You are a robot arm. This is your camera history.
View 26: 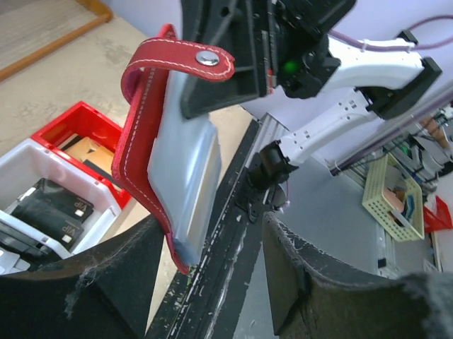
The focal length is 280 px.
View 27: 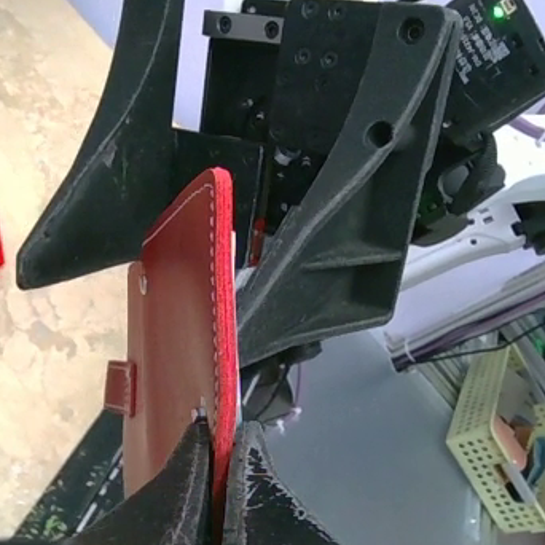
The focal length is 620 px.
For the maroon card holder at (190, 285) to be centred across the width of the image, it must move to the right.
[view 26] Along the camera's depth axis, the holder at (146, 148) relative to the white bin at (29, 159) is closer.
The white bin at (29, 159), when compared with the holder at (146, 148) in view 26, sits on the left.
